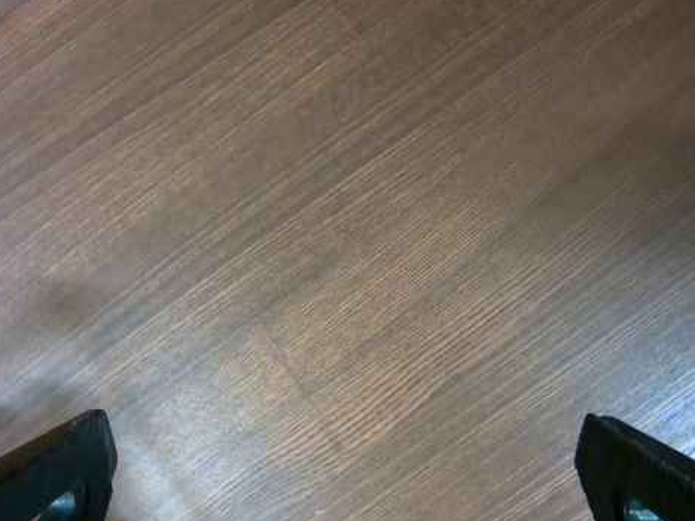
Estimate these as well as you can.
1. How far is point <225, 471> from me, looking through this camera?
30.0 centimetres.
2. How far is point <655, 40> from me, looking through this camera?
30.8 centimetres.
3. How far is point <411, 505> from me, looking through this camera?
28.9 centimetres.
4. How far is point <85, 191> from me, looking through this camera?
32.8 centimetres.
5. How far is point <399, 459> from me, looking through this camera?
29.2 centimetres.
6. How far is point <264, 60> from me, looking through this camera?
32.8 centimetres.
